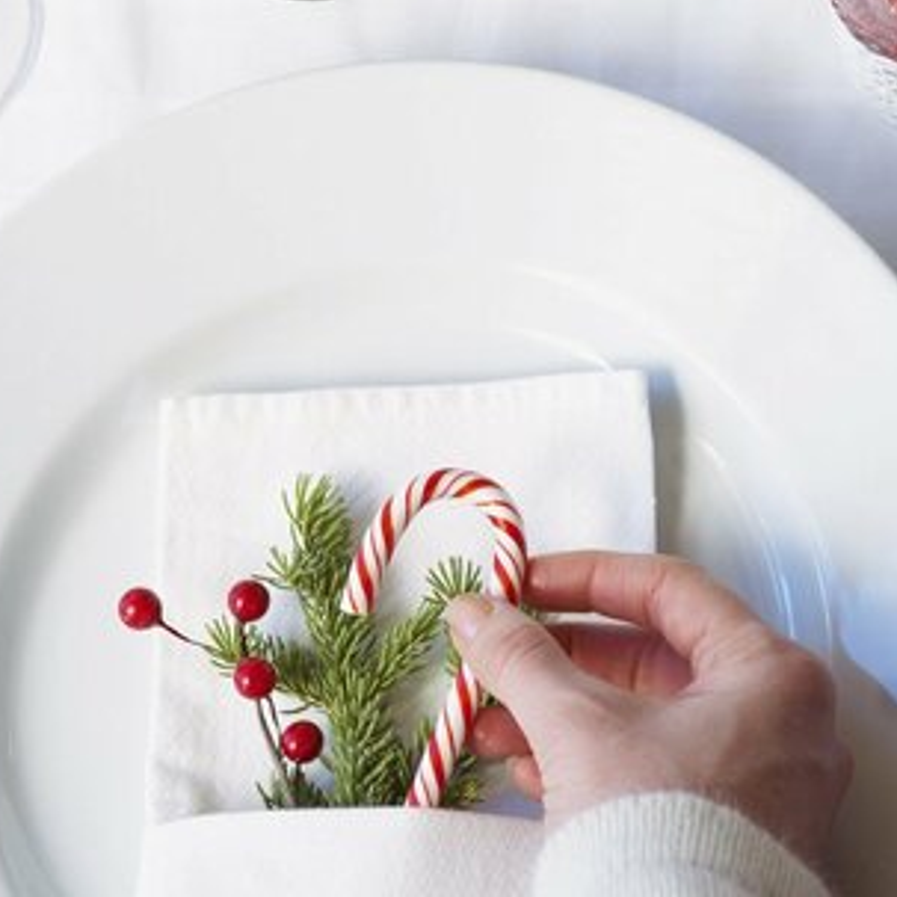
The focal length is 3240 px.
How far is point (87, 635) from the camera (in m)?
0.76
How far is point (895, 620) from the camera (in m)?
0.71
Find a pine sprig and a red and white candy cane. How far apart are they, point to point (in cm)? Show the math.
Pine sprig: at (350, 661), depth ≈ 72.6 cm
Red and white candy cane: at (504, 587), depth ≈ 71.1 cm
Offset across the image ≈ 3.8 cm
Depth offset = 72.6 − 71.1 = 1.5 cm
Straight-line distance = √(offset across the image² + depth offset²) = √(3.8² + 1.5²) = 4.1 cm
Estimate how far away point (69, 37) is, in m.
0.83
